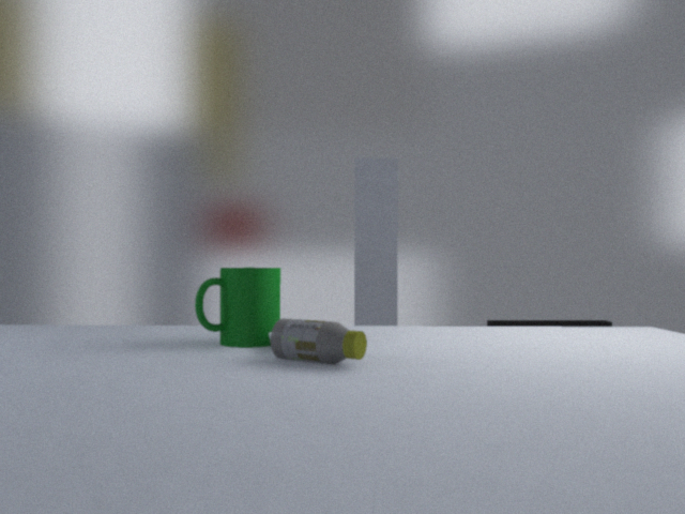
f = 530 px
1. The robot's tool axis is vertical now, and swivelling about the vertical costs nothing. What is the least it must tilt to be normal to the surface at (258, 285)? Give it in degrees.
Approximately 90°.
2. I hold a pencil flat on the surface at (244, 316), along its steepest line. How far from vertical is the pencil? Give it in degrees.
Approximately 0°.
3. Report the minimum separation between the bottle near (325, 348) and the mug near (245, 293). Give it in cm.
Approximately 7.5 cm.
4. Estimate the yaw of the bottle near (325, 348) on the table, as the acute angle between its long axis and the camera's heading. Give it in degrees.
Approximately 60°.
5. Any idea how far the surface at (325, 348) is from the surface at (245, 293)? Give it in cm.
Approximately 17.4 cm.
